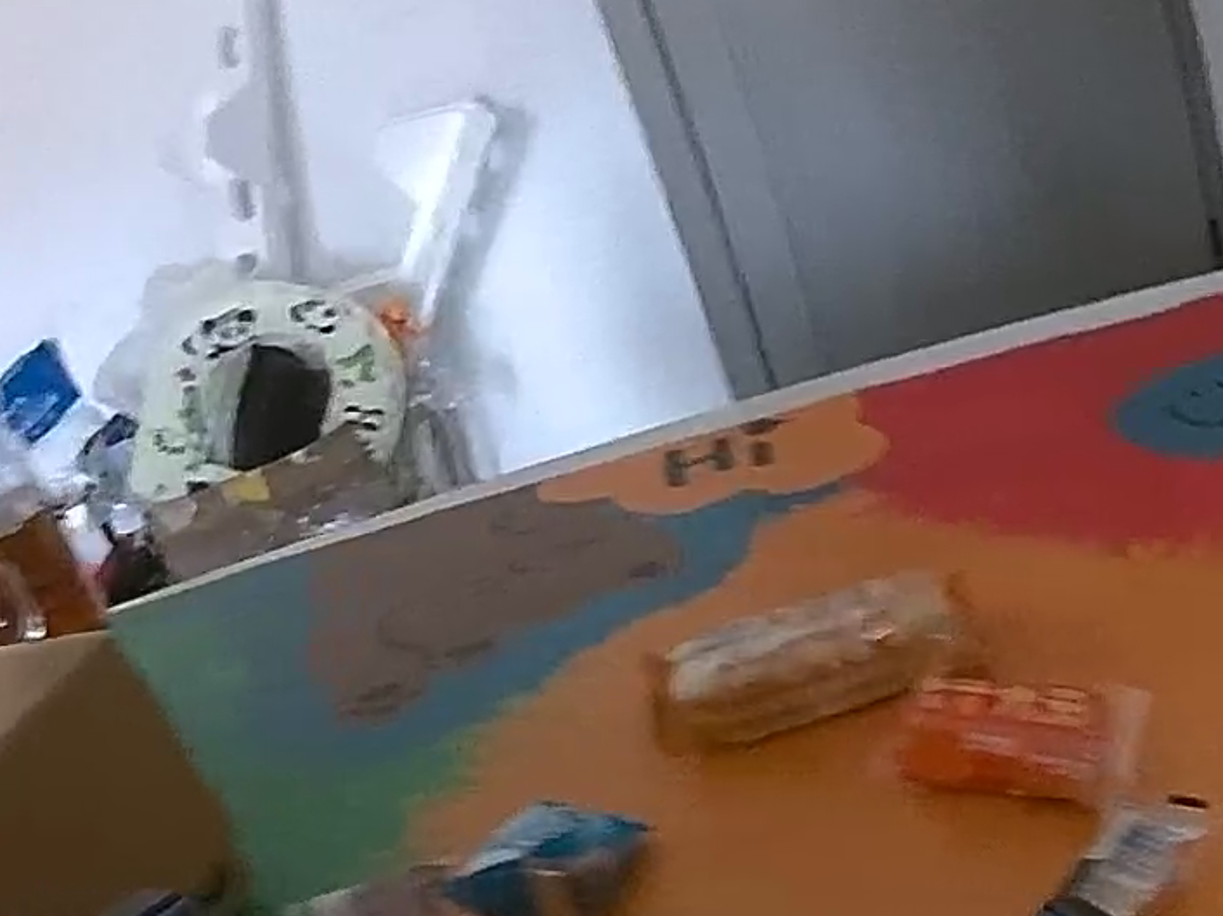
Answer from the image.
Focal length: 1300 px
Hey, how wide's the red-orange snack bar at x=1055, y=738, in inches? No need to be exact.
approximately 1in
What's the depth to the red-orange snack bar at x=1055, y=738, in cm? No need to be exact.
approximately 31cm
